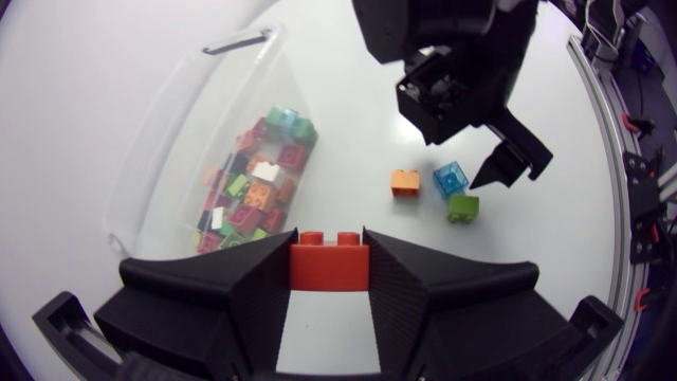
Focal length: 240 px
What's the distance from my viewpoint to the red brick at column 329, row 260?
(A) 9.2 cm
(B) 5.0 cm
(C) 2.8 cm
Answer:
(A) 9.2 cm
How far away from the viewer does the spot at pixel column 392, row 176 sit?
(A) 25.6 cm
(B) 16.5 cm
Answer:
(A) 25.6 cm
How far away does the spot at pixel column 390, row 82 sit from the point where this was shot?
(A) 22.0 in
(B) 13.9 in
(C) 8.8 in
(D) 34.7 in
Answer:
(B) 13.9 in
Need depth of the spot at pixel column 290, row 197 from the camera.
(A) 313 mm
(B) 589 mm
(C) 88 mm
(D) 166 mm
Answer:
(A) 313 mm
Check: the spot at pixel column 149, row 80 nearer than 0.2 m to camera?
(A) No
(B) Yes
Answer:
(A) No
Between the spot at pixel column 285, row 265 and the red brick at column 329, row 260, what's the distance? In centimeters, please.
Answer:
1.9 cm
